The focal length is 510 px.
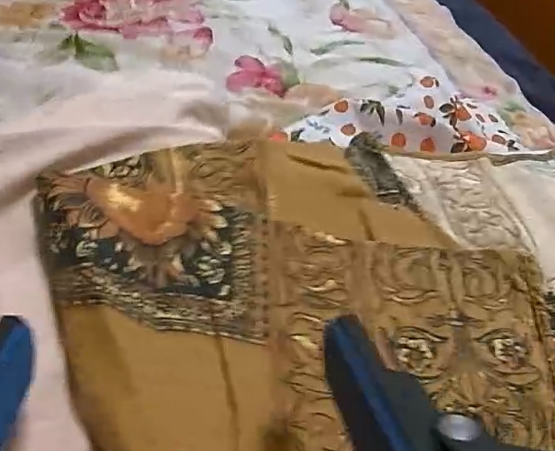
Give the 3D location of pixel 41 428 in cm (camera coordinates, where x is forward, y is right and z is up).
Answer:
(11.5, -5.9, -5.4)

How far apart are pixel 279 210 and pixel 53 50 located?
25.59 inches

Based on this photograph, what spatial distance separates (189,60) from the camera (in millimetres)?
714

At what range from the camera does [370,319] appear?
0.17 m

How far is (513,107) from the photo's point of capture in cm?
79.2

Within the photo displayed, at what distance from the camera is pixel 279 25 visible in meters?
0.83

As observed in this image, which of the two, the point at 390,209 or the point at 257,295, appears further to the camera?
the point at 390,209

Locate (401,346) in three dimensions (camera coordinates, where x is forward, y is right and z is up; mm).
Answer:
(173, 44, -42)

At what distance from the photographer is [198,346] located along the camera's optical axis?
0.457ft

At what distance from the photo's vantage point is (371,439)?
0.280 ft

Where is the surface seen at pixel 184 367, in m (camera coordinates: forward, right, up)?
(0.134, -0.024, -0.039)

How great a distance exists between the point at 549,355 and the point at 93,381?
0.17 m

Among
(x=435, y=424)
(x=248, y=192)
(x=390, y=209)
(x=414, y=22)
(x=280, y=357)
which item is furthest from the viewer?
(x=414, y=22)

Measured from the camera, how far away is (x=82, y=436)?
11.8 cm

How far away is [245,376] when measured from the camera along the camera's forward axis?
139 millimetres

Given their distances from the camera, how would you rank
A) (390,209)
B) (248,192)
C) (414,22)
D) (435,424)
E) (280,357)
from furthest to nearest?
(414,22) > (390,209) > (248,192) > (280,357) > (435,424)

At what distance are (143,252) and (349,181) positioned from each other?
0.324 feet

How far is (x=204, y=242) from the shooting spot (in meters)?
0.16

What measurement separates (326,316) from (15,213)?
0.11 m

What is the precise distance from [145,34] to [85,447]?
0.74 m

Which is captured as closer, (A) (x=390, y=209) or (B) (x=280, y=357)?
(B) (x=280, y=357)

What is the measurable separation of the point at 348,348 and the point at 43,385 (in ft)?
0.27

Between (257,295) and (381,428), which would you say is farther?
(257,295)
